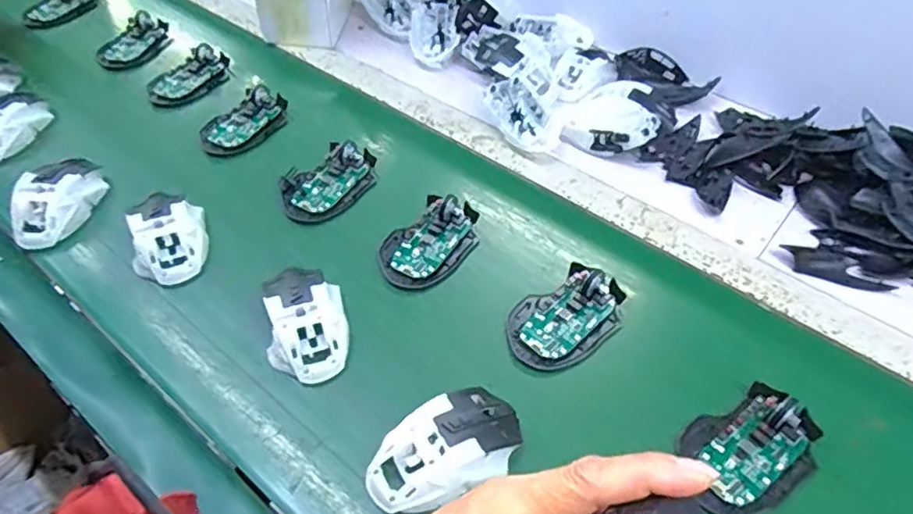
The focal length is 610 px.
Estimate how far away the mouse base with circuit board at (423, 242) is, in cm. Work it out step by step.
Endpoints: (389, 283), (469, 204)
Physical size ≈ 10.8 cm
Size in pixels = √((469 - 389)² + (283 - 204)²) = 112 px
Distance from the camera = focal length × physical size / size in pixels = 610 × 10.8 / 112 = 58.8 cm
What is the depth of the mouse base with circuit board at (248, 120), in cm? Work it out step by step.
Endpoints: (208, 154), (280, 94)
Physical size ≈ 10.8 cm
Size in pixels = √((280 - 208)² + (154 - 94)²) = 94 px
Distance from the camera = focal length × physical size / size in pixels = 610 × 10.8 / 94 = 70.1 cm
